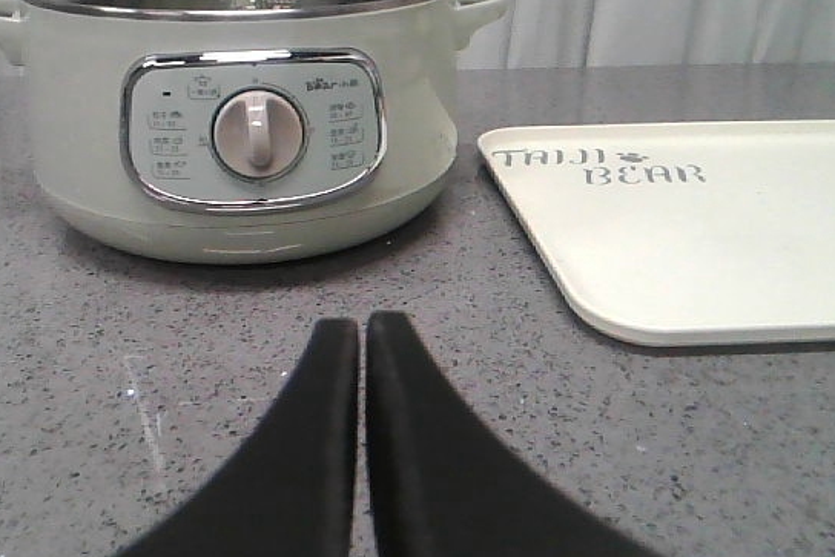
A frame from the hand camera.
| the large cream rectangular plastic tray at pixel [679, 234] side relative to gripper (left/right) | Right |
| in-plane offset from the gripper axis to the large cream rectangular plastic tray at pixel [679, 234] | Right: 181 millimetres, down: 113 millimetres |
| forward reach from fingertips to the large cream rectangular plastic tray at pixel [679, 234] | 273 millimetres |
